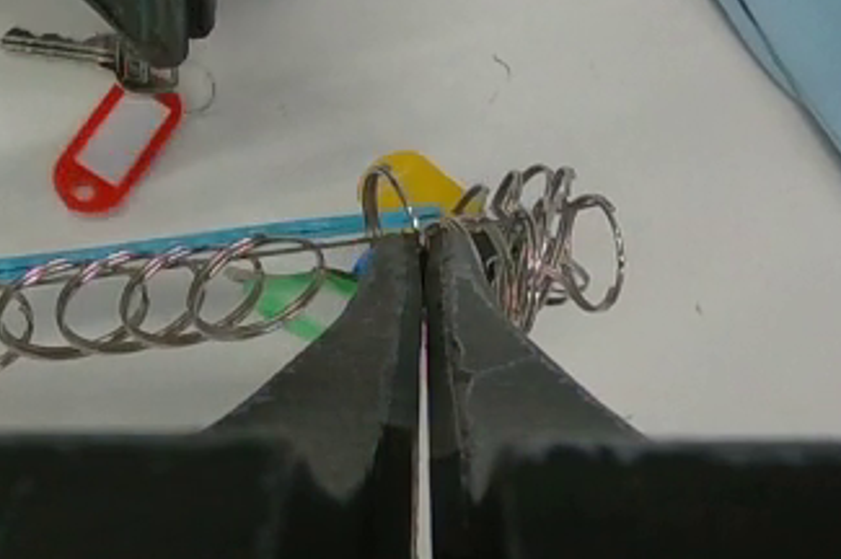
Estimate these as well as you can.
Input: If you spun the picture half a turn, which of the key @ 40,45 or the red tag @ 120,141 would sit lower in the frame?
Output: the key
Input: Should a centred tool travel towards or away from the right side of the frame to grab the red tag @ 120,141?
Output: away from
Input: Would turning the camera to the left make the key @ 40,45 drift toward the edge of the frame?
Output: no
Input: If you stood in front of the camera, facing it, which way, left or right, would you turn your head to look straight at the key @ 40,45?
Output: right
